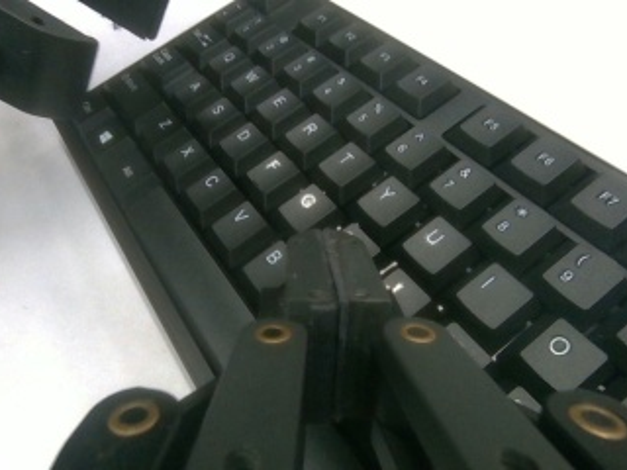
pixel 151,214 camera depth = 13.8cm
